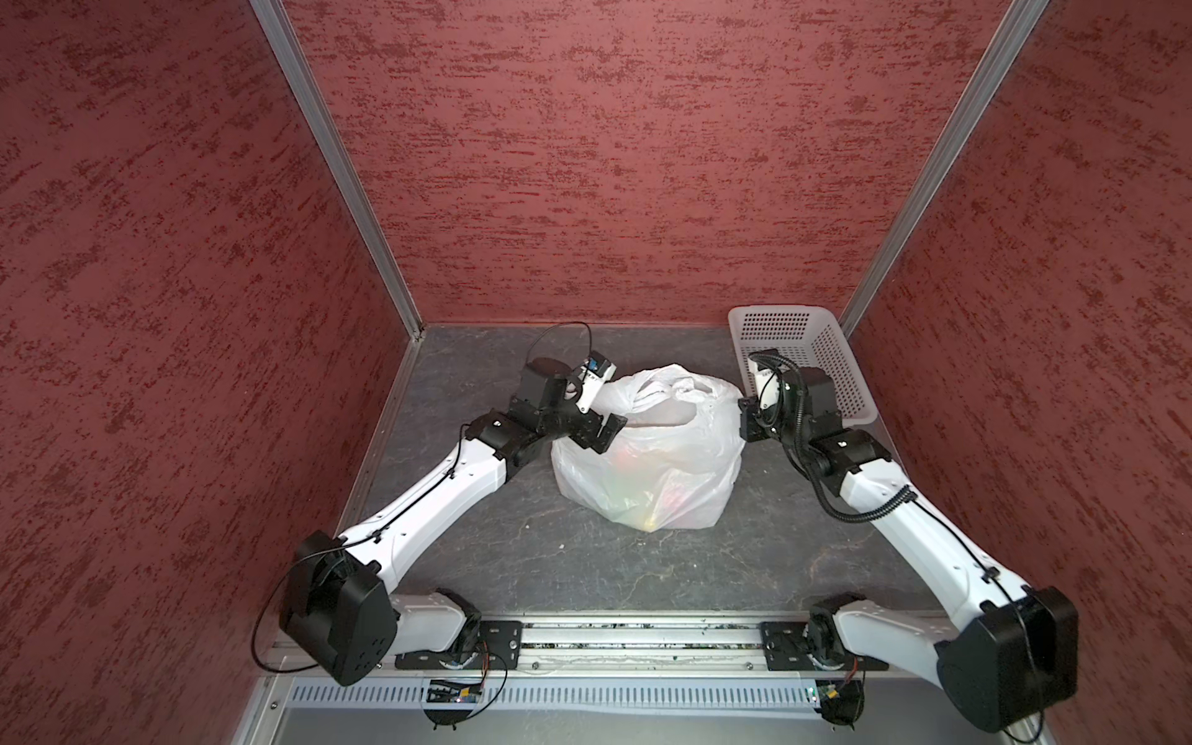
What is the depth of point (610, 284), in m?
1.158
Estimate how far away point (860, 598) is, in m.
0.668
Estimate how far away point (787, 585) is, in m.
0.825
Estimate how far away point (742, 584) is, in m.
0.824
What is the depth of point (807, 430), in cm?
61.2
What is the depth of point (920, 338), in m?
0.990
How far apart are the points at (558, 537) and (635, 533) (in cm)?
15.0
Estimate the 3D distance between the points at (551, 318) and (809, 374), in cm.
78.0
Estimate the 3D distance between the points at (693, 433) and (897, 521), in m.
0.413
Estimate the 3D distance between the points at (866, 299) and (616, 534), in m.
0.883
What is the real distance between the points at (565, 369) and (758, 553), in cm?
54.5
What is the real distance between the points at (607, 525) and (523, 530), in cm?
16.5
